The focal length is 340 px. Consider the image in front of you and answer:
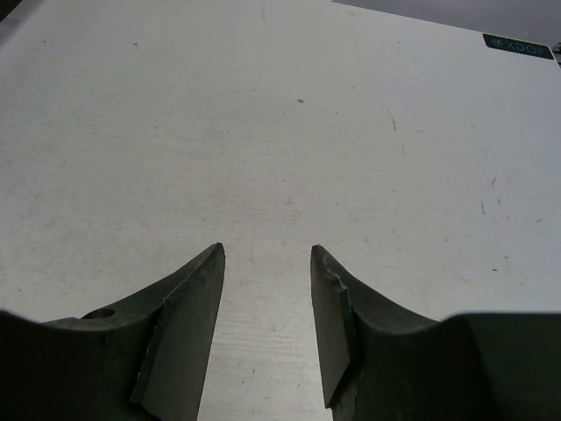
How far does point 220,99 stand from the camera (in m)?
0.382

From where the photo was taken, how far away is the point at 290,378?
0.840ft

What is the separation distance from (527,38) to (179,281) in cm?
69.7

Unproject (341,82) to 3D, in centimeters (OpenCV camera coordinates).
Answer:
(7.5, -16.6, 42.5)

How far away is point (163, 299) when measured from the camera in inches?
3.39

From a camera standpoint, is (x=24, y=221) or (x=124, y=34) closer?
(x=24, y=221)

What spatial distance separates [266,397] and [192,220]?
0.156m

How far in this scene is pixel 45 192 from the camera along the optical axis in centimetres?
30.0

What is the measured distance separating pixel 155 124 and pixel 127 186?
79mm

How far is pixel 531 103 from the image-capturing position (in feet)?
1.508

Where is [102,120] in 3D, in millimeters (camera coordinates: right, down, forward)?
(-181, -97, 346)

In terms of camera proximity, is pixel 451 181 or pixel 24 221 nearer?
pixel 24 221

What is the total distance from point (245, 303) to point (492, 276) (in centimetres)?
23.2

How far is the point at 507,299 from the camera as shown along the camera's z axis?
0.312 metres

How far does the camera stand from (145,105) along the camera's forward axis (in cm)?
36.3

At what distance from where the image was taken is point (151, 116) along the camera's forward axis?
1.172ft

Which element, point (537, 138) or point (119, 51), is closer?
point (119, 51)

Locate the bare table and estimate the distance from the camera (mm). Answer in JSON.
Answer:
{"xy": [351, 105], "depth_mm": 406}
